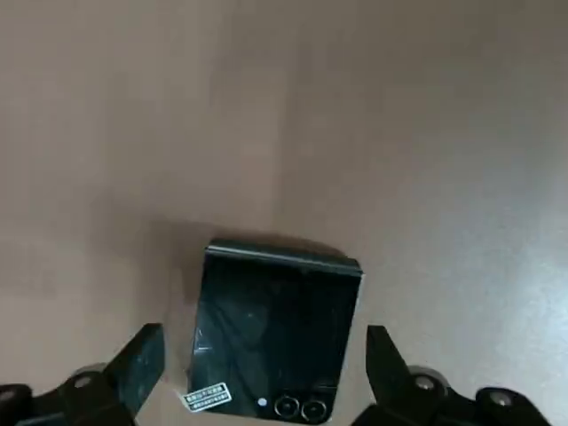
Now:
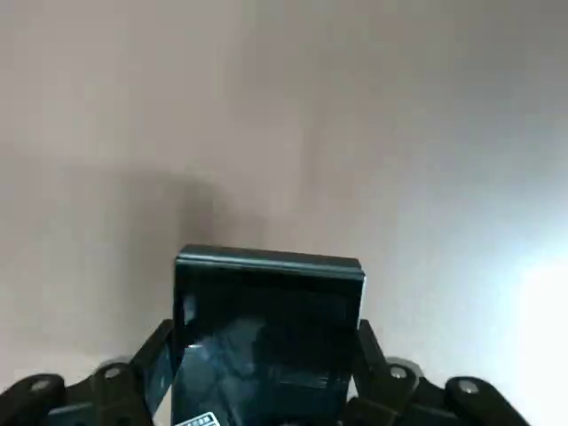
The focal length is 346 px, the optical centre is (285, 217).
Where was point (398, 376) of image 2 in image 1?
on the gripper
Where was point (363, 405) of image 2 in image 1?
on the gripper
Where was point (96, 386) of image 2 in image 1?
on the gripper
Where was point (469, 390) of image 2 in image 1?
on the gripper
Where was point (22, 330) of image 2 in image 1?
hidden
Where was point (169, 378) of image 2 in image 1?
on the gripper
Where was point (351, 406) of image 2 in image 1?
on the gripper
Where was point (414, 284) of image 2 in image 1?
[541, 367]
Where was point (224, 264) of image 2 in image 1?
moved
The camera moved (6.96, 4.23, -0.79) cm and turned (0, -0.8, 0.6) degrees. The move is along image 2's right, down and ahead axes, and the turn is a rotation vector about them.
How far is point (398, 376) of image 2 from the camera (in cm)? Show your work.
Same point in image 1: it moves with the camera, so can't triangulate
Depth by eye ≈ 9.8 cm
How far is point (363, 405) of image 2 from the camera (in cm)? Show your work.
Same point in image 1: it moves with the camera, so can't triangulate
Depth by eye ≈ 8.0 cm
